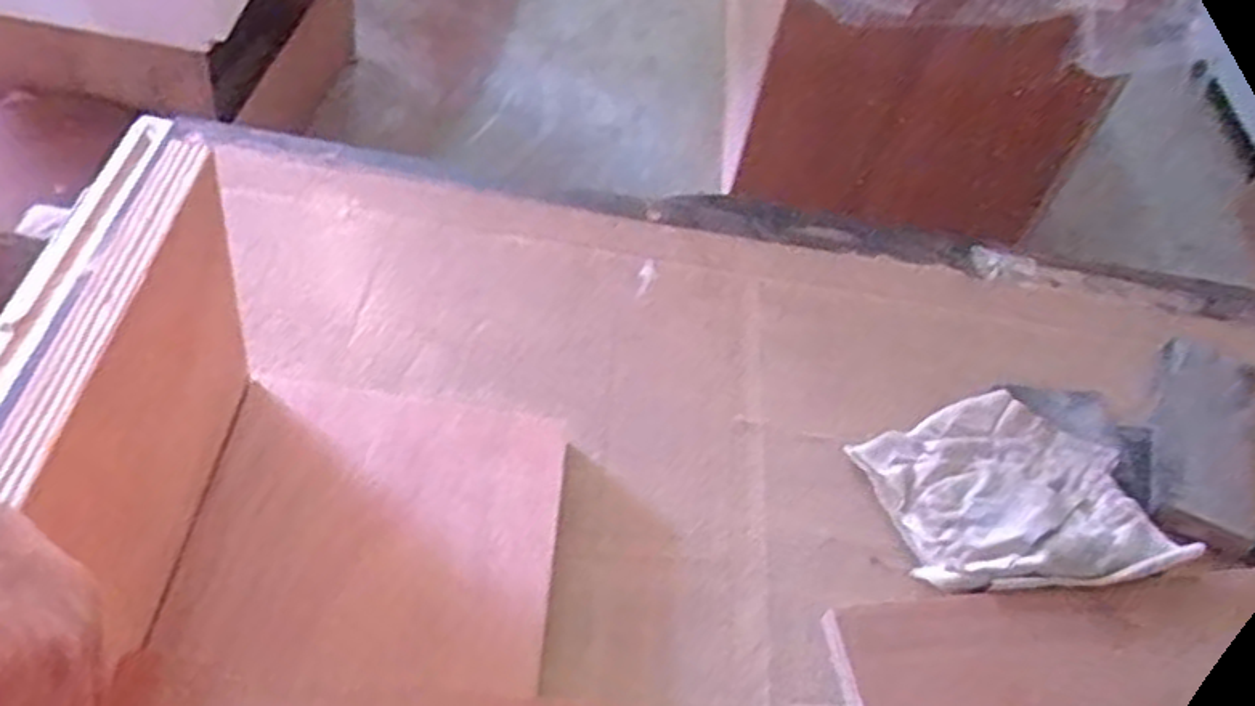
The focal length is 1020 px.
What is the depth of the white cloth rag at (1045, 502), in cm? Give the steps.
Endpoints: (845, 447), (1203, 551)
Actual span ~ 21.2 cm
Apparent span = sqrt((1203 - 845)**2 + (551 - 447)**2) = 373 px
Depth = focal length * actual span / apparent span = 1020 * 21.2 / 373 = 58.0 cm
